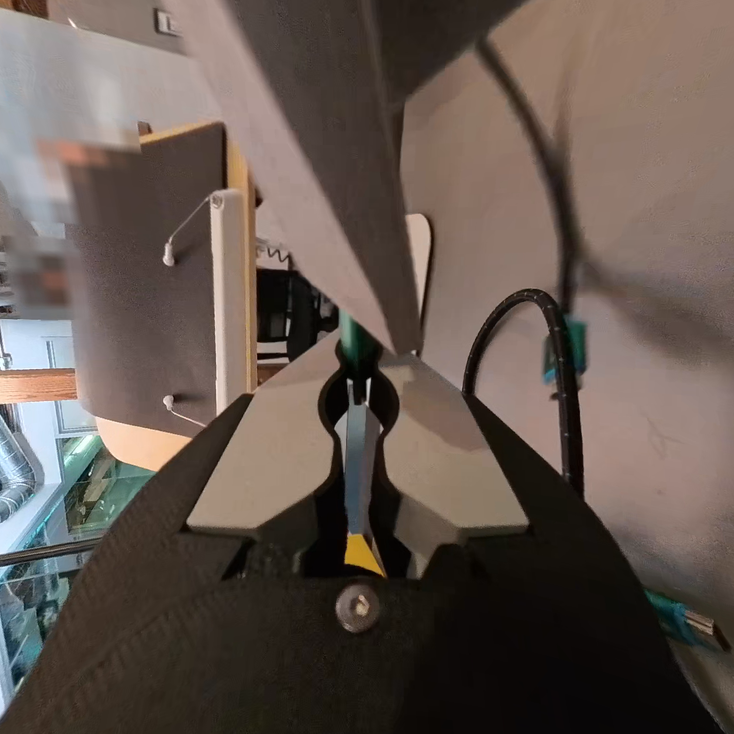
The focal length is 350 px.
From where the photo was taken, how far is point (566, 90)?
7.52 inches

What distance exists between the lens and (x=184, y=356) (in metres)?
0.342

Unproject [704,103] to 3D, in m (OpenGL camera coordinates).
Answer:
(0.130, 0.102, -0.138)

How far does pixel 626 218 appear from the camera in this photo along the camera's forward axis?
0.543 feet

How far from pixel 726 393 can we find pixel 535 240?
12.1 cm

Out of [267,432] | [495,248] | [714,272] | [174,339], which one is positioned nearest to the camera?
[267,432]

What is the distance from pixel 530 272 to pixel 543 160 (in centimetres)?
6.3

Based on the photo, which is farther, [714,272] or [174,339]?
[174,339]

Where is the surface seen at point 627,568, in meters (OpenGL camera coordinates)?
(0.042, -0.033, -0.059)

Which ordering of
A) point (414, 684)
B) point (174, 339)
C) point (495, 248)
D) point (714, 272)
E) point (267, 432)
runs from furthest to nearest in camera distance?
point (174, 339) → point (495, 248) → point (714, 272) → point (267, 432) → point (414, 684)

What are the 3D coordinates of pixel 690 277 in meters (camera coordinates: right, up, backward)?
(0.130, 0.036, -0.145)

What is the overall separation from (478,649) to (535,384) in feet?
0.635

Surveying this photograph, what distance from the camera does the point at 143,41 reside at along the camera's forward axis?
421.2 centimetres

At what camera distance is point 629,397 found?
6.60 inches

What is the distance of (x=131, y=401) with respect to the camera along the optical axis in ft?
1.260

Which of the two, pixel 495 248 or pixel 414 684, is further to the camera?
pixel 495 248

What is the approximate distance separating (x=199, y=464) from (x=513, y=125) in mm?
264

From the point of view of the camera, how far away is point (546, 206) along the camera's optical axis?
0.204 meters

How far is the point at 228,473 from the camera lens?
73mm

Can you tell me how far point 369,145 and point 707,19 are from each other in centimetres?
19.6

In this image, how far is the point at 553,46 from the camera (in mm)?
196

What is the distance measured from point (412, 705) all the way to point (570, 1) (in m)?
0.291
